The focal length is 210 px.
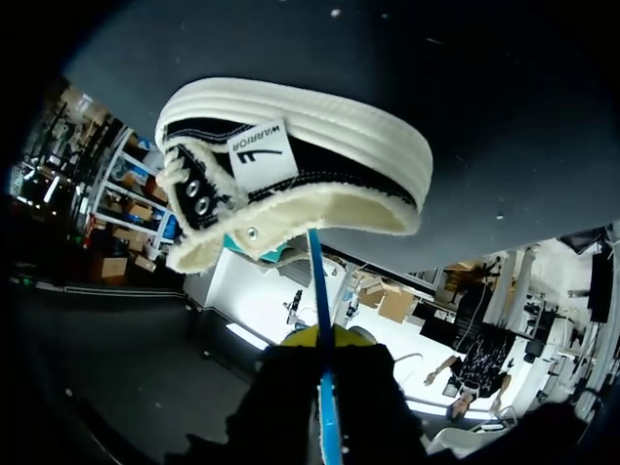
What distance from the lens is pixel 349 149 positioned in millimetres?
94

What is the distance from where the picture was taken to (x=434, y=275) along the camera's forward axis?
122.4 cm

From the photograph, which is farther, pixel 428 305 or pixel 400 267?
pixel 428 305

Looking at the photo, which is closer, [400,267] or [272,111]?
[272,111]

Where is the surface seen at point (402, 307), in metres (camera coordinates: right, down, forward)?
(0.785, 0.628, 1.528)

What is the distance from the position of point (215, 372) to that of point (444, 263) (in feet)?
14.139

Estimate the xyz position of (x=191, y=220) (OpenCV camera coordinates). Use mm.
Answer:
(-68, -8, 104)

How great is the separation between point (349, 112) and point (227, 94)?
3.17 inches

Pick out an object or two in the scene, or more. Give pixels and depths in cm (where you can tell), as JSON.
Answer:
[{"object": "shoe", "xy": [291, 173], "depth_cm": 10.1}, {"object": "insole", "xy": [318, 280]}]

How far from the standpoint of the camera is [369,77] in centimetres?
7.5

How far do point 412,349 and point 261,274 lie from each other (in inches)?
118.91

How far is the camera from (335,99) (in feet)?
0.315

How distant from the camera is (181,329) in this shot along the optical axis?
3455 millimetres

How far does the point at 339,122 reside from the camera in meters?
0.094

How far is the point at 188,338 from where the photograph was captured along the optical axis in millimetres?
3446

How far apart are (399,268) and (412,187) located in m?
0.549

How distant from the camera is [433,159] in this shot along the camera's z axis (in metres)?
0.108

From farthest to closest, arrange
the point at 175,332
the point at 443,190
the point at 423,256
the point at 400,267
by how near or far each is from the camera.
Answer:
the point at 175,332 → the point at 400,267 → the point at 423,256 → the point at 443,190
